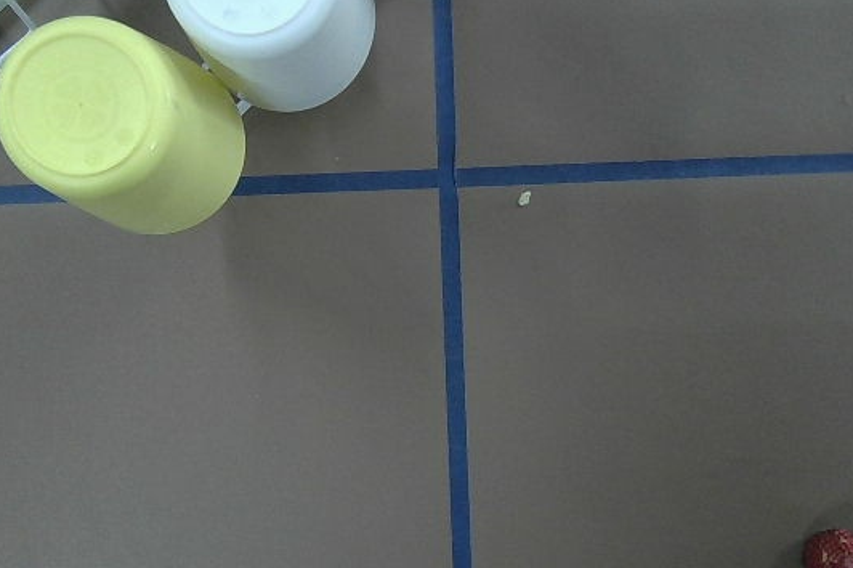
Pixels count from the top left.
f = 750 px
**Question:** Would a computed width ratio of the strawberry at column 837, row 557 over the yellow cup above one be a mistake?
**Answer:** Yes.

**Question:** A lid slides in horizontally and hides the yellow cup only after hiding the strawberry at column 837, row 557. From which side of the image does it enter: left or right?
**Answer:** Right.

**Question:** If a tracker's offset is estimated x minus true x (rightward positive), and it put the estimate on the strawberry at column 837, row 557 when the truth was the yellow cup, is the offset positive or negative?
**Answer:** Positive.

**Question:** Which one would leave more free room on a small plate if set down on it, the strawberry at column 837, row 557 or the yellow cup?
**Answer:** The strawberry.

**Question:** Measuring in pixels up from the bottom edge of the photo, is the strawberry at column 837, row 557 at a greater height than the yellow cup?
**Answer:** No.

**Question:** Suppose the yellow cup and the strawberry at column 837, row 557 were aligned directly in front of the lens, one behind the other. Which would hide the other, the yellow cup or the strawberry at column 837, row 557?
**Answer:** The yellow cup.

